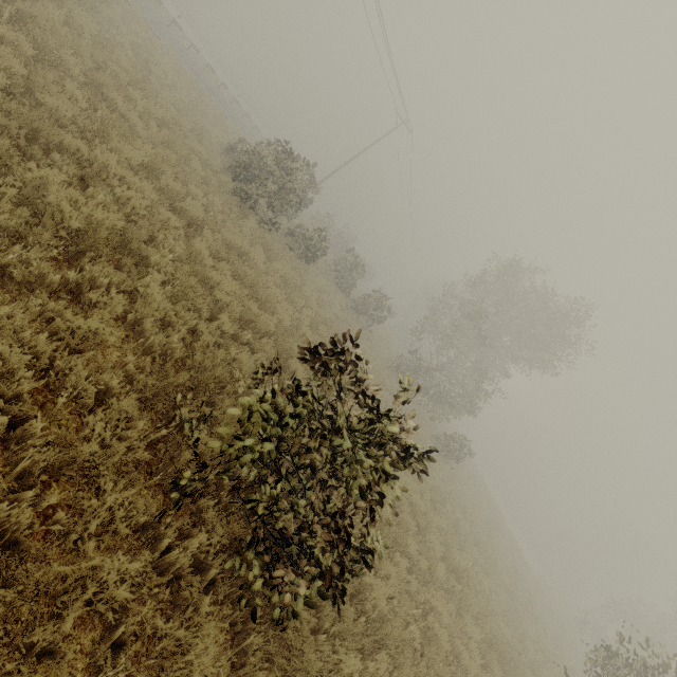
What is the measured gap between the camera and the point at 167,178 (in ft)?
28.1

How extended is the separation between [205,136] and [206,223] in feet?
27.3

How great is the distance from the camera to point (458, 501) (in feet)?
62.5

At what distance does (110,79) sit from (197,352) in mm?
8062

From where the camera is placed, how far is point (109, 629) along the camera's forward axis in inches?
110

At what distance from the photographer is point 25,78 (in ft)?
18.6

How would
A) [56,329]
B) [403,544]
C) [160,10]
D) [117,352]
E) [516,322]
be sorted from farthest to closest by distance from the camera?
[160,10] → [516,322] → [403,544] → [117,352] → [56,329]

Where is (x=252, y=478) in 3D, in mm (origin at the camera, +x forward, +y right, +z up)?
(3576, -911, -1481)

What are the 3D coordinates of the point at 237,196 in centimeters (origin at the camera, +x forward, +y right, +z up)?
(1354, -404, 569)

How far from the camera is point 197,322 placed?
20.8ft

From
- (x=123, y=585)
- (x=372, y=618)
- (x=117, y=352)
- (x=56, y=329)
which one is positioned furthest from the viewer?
(x=372, y=618)

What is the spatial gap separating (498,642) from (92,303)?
13347mm

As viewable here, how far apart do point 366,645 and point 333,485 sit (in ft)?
10.1

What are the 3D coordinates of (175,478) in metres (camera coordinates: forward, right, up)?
(3.76, -1.82, -1.56)

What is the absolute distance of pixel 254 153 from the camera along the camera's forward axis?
13.2m

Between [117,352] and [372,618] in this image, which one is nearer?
[117,352]

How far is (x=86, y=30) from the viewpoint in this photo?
360 inches

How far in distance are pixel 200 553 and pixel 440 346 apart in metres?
26.7

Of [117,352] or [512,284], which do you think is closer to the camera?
[117,352]

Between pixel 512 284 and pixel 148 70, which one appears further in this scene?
pixel 512 284
